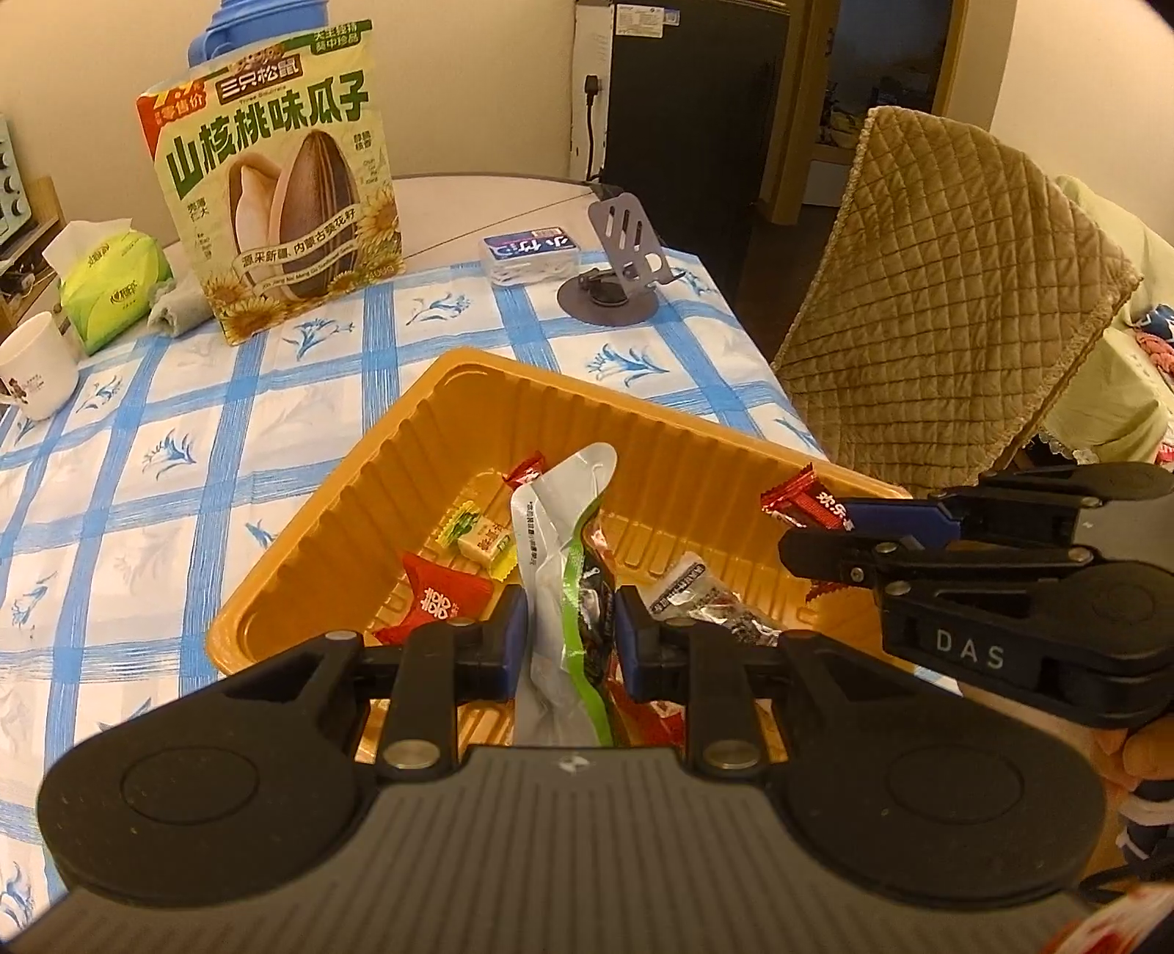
Splitting the photo down the middle, which half would be wrong to throw away if the big sunflower seed bag at (266, 144) is needed, left or right? Answer: left
In a right-to-left scan of the image, is the big sunflower seed bag at (266, 144) met before or after the midpoint? Answer: after
